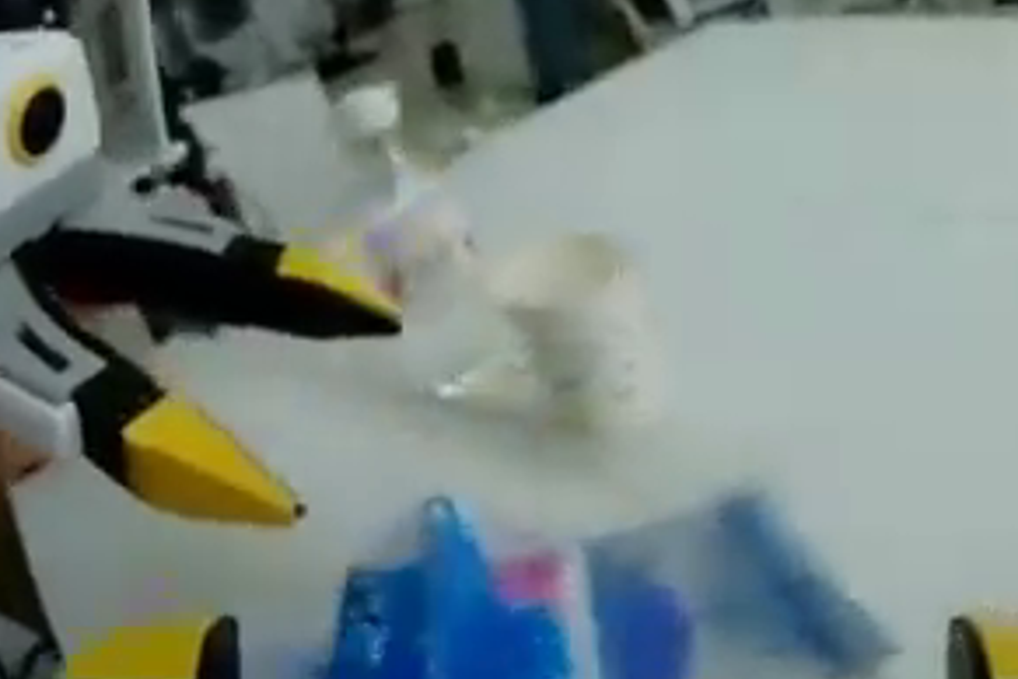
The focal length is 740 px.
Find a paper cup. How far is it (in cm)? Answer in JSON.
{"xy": [575, 302], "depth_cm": 32.3}
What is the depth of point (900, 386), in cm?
33.4
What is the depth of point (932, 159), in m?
0.537
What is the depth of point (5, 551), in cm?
39.5
